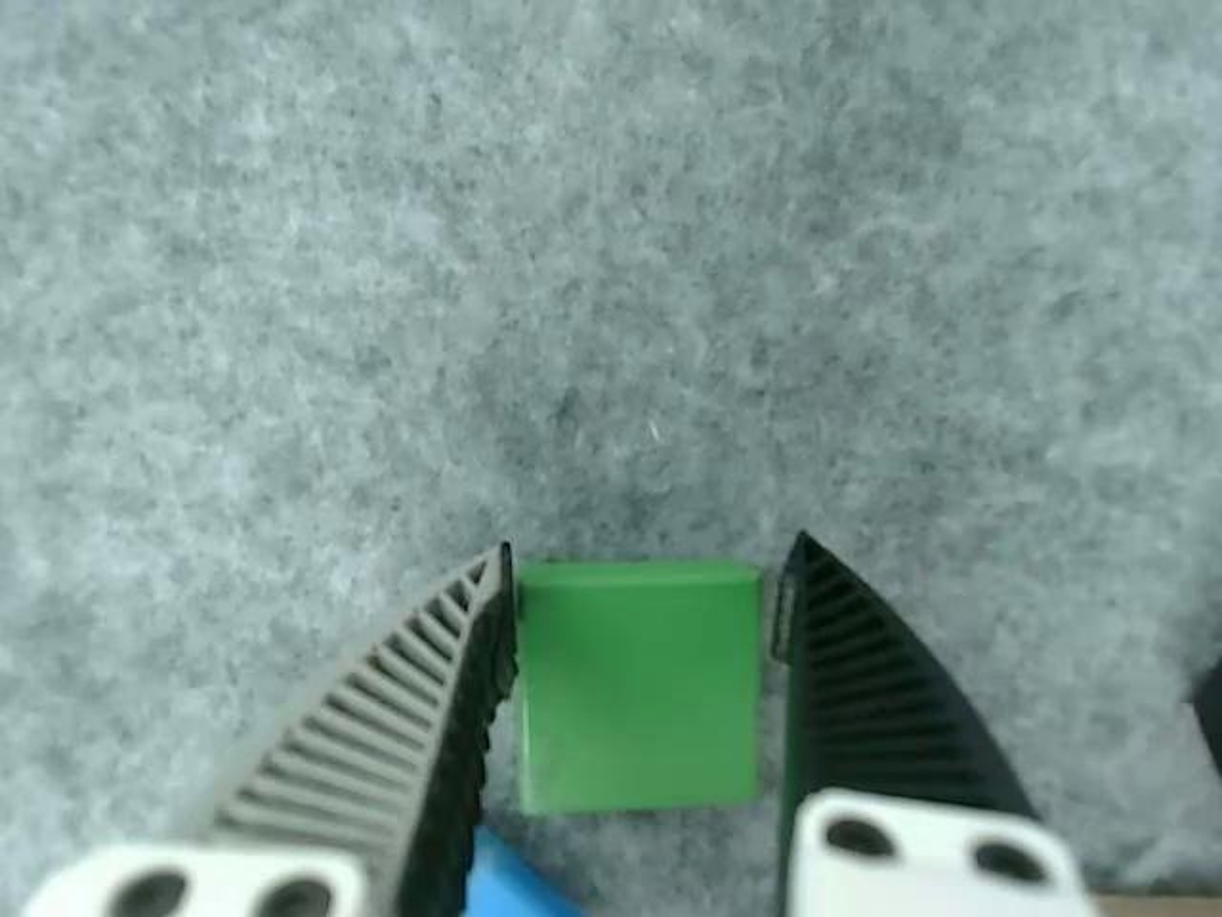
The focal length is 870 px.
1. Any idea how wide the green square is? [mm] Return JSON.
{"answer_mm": 35}
